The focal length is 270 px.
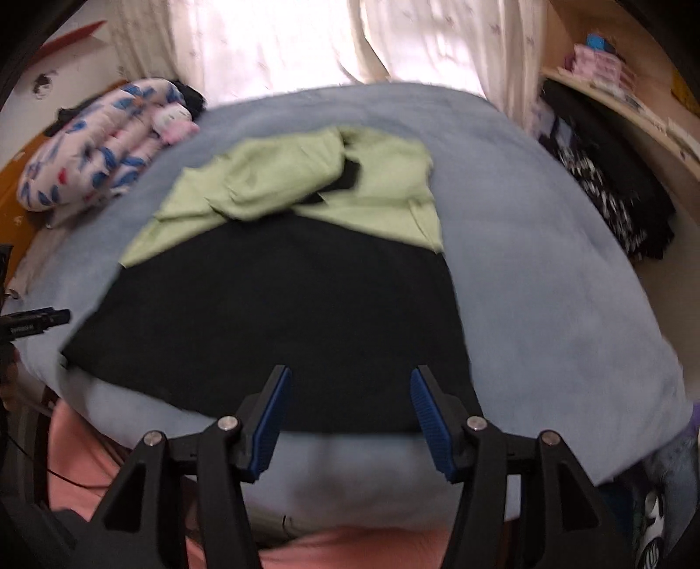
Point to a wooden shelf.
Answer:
[613,114]

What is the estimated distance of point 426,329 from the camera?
0.255 metres

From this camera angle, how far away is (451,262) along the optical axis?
308 mm

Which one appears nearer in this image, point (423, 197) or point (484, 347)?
point (484, 347)

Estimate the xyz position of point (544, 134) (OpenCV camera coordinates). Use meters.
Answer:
(0.878, -0.752, 0.788)

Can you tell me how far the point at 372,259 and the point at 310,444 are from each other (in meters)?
0.211

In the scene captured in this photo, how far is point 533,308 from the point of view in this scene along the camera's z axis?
25.9 cm

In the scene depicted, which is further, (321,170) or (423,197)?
(321,170)

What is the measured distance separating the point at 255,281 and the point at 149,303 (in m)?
0.172

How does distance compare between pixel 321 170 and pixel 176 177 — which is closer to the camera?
pixel 321 170

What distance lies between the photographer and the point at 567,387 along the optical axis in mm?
199

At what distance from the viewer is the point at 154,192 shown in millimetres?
549

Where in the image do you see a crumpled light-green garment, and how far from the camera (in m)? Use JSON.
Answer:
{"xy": [306, 184], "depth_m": 0.399}

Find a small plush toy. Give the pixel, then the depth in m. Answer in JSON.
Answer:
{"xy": [174, 120], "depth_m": 0.690}

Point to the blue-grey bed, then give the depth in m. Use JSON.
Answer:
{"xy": [546, 285], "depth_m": 0.277}

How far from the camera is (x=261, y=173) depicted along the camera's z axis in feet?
1.542

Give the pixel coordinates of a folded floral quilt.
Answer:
[101,145]

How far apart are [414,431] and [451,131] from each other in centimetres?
69.0

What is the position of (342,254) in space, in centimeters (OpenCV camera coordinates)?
(-1.0, -5.7, 32.0)

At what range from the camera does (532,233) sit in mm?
333

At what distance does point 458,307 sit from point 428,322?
4.1 centimetres

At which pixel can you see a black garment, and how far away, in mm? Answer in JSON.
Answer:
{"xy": [285, 315], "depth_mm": 274}

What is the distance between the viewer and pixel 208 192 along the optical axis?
18.06 inches
